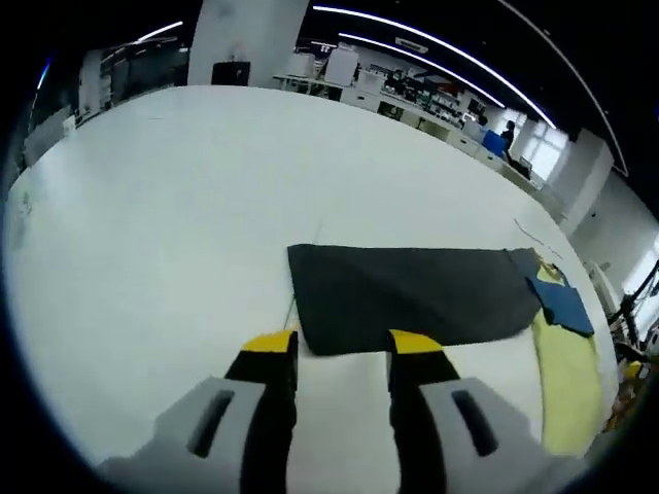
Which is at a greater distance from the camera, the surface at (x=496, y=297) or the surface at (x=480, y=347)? The surface at (x=496, y=297)
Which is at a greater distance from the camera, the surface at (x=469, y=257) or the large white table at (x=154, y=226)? The surface at (x=469, y=257)
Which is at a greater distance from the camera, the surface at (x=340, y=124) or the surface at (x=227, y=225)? The surface at (x=340, y=124)
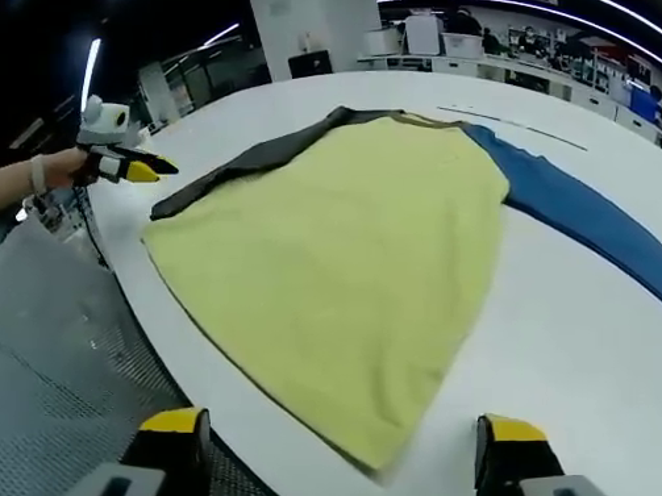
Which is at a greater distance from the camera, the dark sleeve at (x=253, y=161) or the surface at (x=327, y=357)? The dark sleeve at (x=253, y=161)
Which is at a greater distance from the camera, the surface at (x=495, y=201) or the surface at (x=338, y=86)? The surface at (x=338, y=86)
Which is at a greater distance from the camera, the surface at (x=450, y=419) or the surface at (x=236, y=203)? The surface at (x=236, y=203)
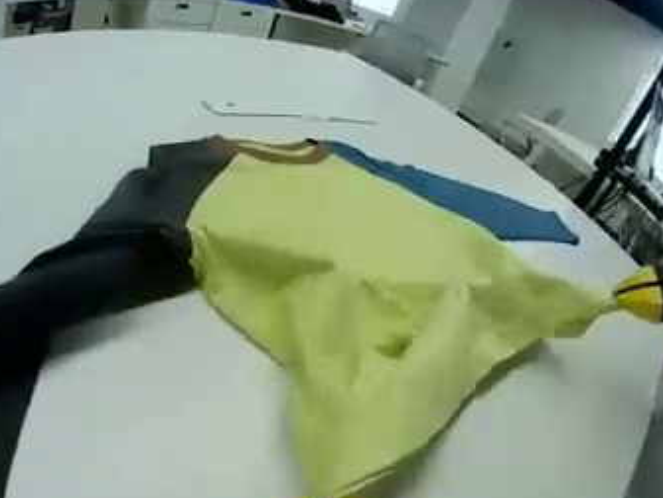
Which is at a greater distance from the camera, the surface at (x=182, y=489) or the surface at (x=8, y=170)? The surface at (x=8, y=170)
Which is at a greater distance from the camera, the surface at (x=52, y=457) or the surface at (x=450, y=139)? The surface at (x=450, y=139)
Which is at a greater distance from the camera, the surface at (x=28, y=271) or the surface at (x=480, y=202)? The surface at (x=480, y=202)
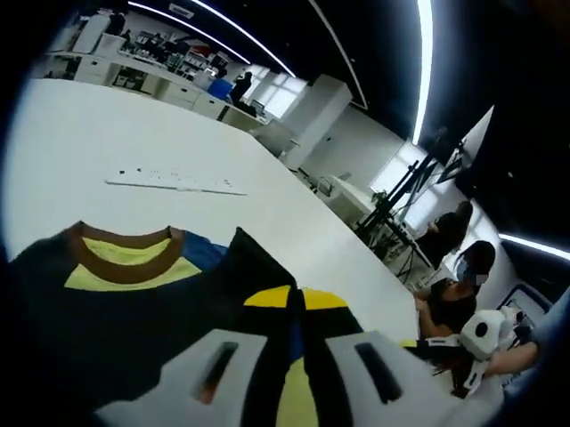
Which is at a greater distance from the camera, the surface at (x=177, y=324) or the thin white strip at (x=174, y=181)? The thin white strip at (x=174, y=181)
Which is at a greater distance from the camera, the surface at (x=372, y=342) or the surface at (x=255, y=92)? The surface at (x=255, y=92)
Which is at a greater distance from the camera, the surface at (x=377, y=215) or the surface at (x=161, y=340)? The surface at (x=377, y=215)
